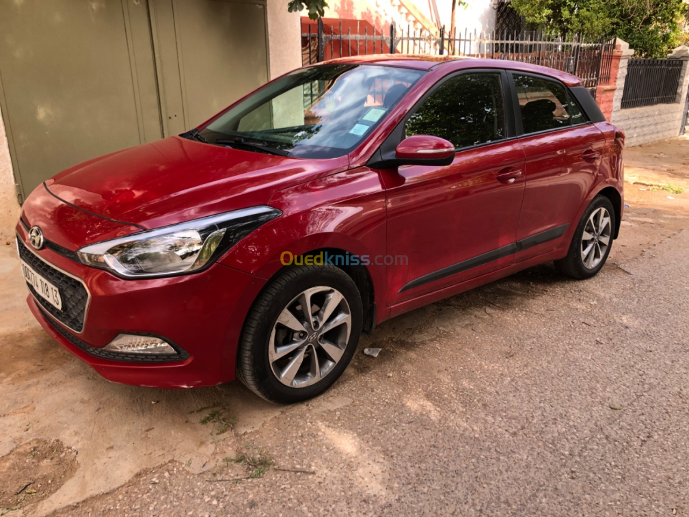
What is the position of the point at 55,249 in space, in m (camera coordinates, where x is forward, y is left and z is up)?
(2.58, 1.31, 0.04)

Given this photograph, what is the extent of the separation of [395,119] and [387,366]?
4.69ft

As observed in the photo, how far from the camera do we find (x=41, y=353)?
11.2ft

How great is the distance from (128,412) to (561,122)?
350 cm

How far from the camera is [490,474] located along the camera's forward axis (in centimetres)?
255

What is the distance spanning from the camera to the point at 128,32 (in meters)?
5.77

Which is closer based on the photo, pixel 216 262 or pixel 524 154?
pixel 216 262

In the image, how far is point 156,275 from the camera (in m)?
2.38

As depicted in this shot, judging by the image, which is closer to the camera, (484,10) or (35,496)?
(35,496)

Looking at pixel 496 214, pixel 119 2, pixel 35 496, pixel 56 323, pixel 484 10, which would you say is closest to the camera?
pixel 35 496

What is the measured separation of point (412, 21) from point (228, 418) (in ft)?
44.1

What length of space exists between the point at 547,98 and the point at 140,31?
4.12 meters

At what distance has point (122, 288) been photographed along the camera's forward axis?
7.73 ft

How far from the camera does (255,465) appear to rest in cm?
255

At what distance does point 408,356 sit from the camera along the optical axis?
3.54 m

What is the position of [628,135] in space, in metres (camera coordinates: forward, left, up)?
(12.91, -6.42, 2.78)

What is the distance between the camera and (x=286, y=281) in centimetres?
267

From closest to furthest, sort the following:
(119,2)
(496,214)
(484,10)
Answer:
(496,214), (119,2), (484,10)

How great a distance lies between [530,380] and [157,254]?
2186mm

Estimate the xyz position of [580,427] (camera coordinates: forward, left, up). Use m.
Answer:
(2.89, -1.19, -0.85)

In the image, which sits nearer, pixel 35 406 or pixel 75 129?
pixel 35 406

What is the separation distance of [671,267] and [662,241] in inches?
38.8

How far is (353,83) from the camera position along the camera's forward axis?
3512mm
